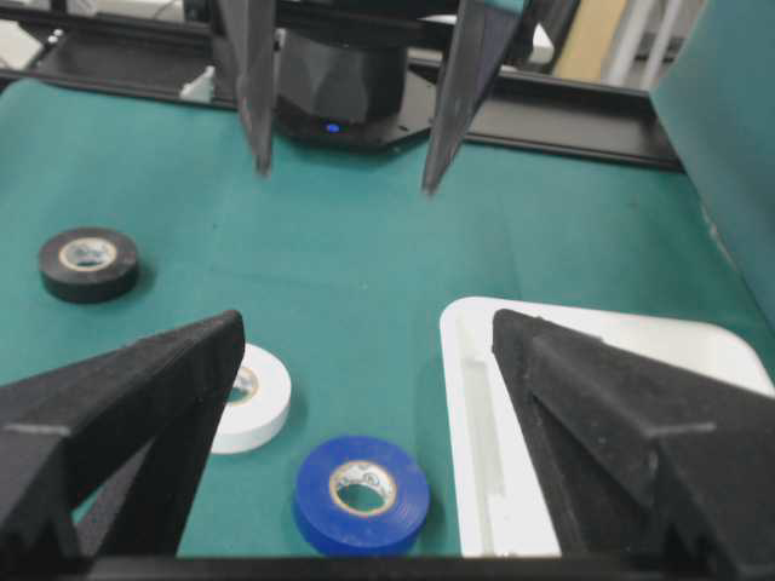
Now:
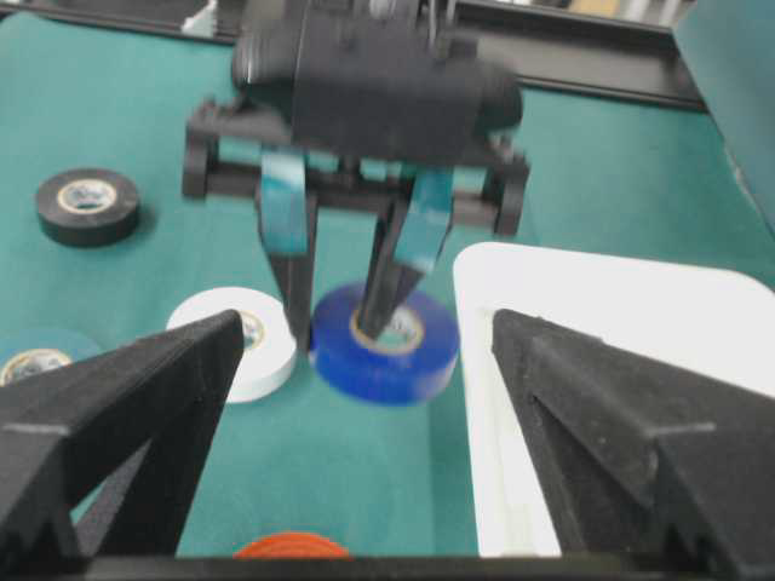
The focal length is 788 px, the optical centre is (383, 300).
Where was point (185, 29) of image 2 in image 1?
[184, 95]
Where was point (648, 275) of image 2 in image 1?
[628, 328]
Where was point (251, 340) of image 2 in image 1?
[245, 393]
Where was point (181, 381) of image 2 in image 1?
on the gripper
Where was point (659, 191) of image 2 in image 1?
[638, 248]
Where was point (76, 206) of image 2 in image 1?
[78, 264]
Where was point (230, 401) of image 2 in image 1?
[225, 451]
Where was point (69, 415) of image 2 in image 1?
on the gripper
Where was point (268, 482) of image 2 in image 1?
[261, 530]
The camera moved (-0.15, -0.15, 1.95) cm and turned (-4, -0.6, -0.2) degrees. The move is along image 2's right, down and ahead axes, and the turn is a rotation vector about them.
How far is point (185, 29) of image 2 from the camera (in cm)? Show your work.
In image 1: (184, 95)
Lens distortion: small
Corrected for the turn = (184, 95) rotated by (4, 0.6, 0.2) degrees = (190, 35)
Shift in y = 35 - 29 = 6 px, too small to triangulate
Depth by eye: about 70.6 cm
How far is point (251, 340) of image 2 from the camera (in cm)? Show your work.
In image 1: (245, 393)
Lens distortion: small
Corrected for the turn = (245, 393) rotated by (4, 0.6, 0.2) degrees = (254, 337)
Shift in x = 254 - 251 = 3 px, too small to triangulate
Depth by eye: about 46.6 cm
